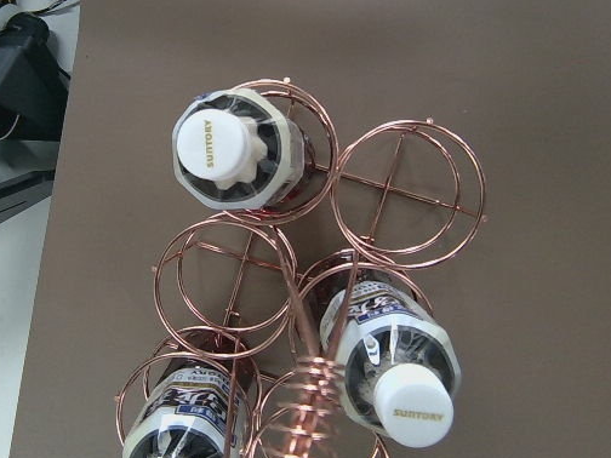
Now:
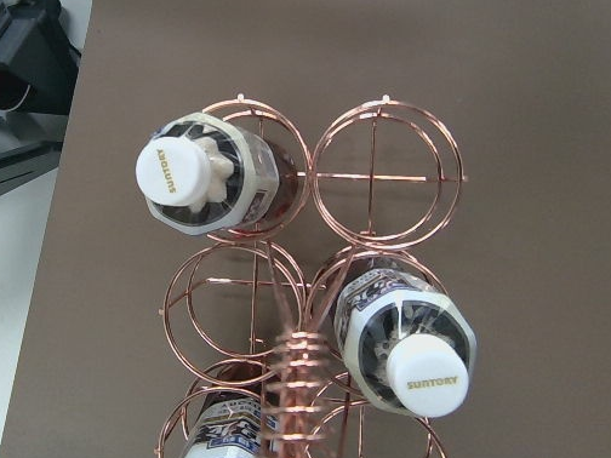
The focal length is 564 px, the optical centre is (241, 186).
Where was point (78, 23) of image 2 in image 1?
[66, 46]
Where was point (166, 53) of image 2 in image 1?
[157, 75]
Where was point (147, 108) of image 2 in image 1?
[140, 132]
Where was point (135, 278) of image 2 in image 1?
[135, 308]
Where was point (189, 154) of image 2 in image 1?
moved
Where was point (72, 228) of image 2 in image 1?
[68, 259]
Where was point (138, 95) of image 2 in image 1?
[131, 119]
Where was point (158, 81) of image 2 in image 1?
[150, 105]
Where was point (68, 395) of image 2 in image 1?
[72, 433]
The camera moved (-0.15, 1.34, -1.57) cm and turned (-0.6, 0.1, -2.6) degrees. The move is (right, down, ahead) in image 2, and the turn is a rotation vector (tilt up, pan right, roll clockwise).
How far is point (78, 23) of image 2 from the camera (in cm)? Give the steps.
In image 1: (66, 46)
Lens distortion: small
Without the rotation = (66, 46) rotated by (0.6, -0.1, 2.6) degrees = (71, 32)
Shift in y = 32 - 23 = 9 px, too small to triangulate
Depth by eye: about 58.2 cm
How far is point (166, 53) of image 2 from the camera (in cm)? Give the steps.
In image 1: (157, 75)
Lens distortion: small
Without the rotation = (157, 75) rotated by (0.6, -0.1, 2.6) degrees = (161, 65)
Shift in y = 65 - 53 = 12 px
Pixels from centre = 65 - 186 = -121 px
Depth = (focal length * move down - pixels from centre * move ahead) / shift = (564 * 1.34 - (-121) * (-1.57)) / 12 = (755.76 - 189.97) / 12 = 565.79 / 12 = 47.1 cm
